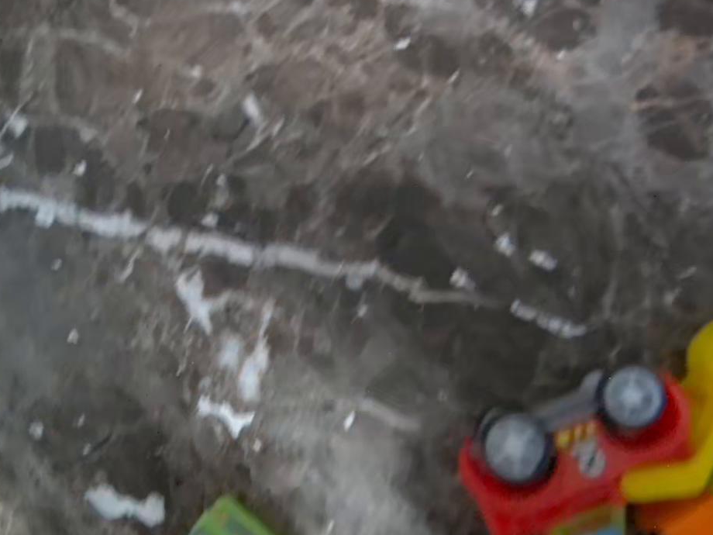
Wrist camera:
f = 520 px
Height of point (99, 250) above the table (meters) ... 0.000
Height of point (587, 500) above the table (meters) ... 0.025
